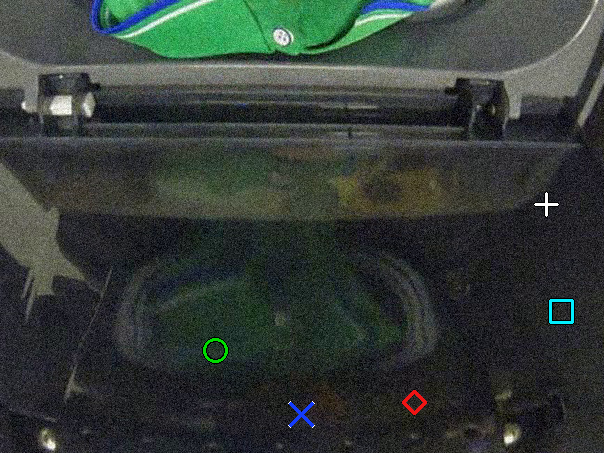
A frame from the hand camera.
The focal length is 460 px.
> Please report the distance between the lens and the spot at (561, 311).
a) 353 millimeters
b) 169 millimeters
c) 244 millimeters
b
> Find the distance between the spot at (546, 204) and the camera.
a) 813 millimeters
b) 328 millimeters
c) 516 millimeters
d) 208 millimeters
d
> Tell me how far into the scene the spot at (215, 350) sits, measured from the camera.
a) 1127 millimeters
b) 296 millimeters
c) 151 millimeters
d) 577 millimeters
c
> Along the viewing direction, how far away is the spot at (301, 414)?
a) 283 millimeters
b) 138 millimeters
b
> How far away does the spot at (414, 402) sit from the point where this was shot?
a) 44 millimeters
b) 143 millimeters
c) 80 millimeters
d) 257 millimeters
b
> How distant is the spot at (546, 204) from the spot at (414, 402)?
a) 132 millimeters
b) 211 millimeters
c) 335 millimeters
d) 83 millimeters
a
